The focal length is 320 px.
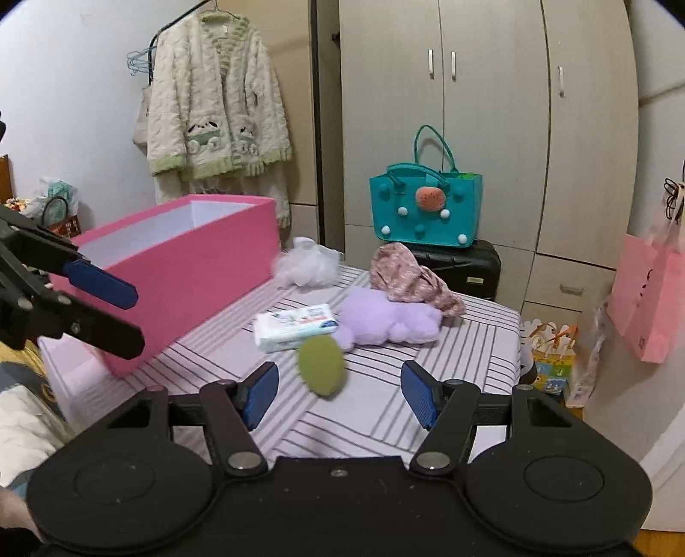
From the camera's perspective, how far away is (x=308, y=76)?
102.6 centimetres

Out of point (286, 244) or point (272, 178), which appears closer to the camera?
point (272, 178)

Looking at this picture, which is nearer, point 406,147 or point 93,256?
point 93,256

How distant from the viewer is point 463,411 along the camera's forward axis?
0.275 ft

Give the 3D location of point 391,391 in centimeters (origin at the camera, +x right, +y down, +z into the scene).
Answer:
(4.4, 7.8, 25.1)

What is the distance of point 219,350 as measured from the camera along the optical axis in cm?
29.9

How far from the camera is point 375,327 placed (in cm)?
28.9

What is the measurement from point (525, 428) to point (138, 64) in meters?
1.61

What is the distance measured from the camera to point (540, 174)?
792 millimetres

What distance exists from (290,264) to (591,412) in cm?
111.7

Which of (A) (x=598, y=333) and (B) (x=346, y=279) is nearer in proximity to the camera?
(B) (x=346, y=279)

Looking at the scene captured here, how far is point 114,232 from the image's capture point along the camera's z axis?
0.38m

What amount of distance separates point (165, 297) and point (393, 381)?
23.2cm

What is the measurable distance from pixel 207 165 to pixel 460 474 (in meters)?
1.07

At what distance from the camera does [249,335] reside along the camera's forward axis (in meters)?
0.32

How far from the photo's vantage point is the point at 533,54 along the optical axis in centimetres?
61.5

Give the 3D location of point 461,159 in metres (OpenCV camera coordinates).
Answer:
(0.388, -0.426, 0.881)

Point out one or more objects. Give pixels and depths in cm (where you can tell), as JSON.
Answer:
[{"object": "purple plush toy", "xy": [390, 319], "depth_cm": 29.2}, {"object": "patterned pink cloth", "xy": [411, 279], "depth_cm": 30.1}, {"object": "pink box", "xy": [189, 283], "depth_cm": 31.2}, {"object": "green sponge", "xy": [321, 364], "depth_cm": 24.2}, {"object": "tissue pack", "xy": [296, 328], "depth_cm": 29.9}, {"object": "white mesh puff", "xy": [306, 264]}]
